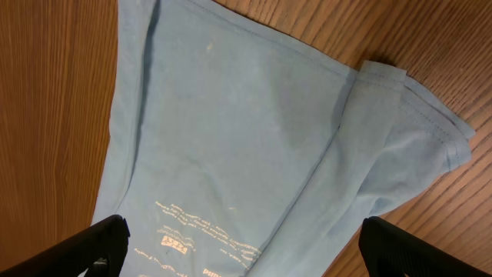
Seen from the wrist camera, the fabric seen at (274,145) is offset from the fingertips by 3 centimetres right.
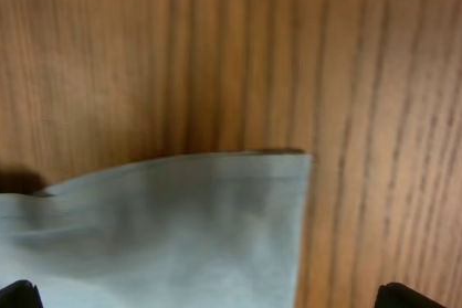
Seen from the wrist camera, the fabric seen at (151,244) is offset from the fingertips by 2 centimetres left.
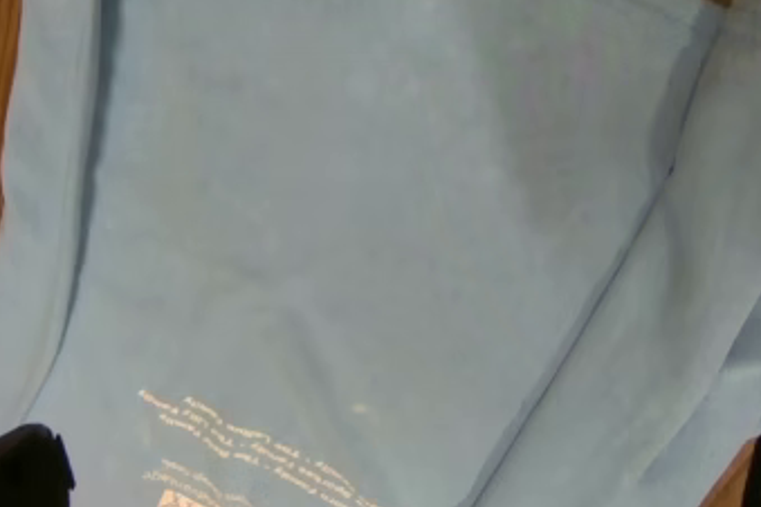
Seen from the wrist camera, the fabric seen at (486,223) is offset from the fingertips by 3 centimetres right.
